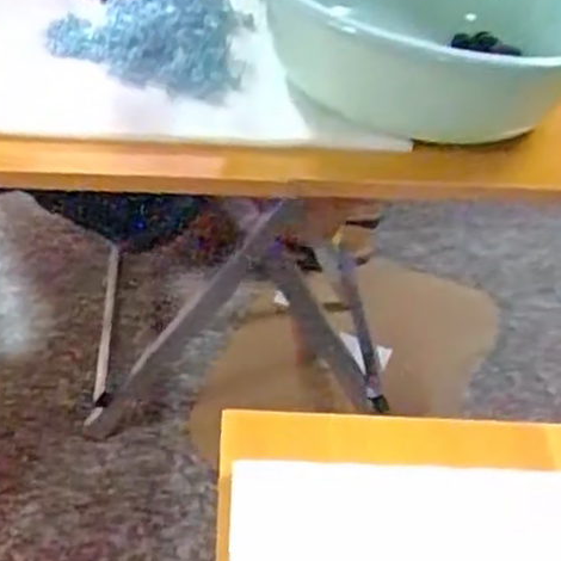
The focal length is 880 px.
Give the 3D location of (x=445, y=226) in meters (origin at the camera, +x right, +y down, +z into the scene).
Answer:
(0.262, -0.086, 1.407)

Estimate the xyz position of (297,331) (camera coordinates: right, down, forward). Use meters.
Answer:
(0.025, 0.075, 1.304)

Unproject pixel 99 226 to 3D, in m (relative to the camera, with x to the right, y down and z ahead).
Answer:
(-0.231, -0.069, 1.122)

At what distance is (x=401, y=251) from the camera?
1.429 metres

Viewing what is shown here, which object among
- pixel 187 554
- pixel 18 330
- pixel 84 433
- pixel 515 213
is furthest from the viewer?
pixel 515 213

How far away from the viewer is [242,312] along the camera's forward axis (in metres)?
1.249

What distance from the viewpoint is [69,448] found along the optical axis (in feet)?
3.466

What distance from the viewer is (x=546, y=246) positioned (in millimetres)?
1396

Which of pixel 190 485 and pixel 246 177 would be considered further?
pixel 190 485

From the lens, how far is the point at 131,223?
3.689 ft

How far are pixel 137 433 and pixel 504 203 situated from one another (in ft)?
2.221

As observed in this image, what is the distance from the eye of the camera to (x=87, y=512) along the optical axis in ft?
3.227

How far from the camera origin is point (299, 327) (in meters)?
1.305

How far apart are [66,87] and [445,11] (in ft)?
1.369

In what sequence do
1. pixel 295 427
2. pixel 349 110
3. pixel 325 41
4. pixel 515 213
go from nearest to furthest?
pixel 295 427 → pixel 325 41 → pixel 349 110 → pixel 515 213

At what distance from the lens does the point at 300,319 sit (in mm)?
1301

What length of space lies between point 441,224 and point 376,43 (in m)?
0.810

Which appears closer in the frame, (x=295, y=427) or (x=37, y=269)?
(x=295, y=427)

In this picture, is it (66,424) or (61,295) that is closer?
(66,424)

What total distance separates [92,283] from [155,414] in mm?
258

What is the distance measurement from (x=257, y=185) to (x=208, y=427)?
530mm

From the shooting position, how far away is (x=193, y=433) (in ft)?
3.570

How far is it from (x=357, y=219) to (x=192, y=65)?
2.364ft
